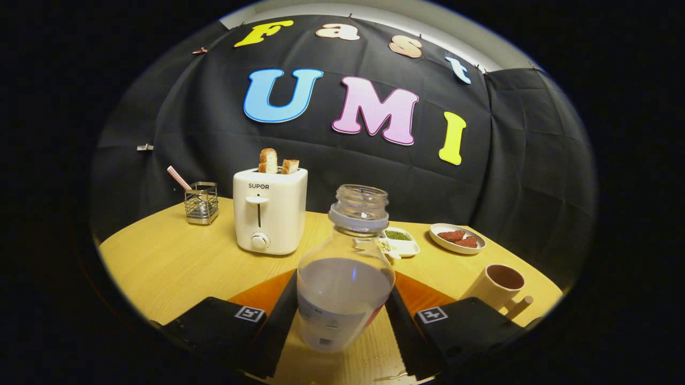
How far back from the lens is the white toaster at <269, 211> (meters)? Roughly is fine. Somewhere near 0.25 m.
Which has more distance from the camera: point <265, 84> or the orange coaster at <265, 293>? Point <265, 84> lies farther out.
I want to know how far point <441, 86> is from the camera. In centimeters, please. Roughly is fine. The depth is 62 cm.
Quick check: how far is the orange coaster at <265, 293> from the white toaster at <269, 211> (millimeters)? Close to 173 mm.
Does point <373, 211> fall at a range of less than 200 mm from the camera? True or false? true
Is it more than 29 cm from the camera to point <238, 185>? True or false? false
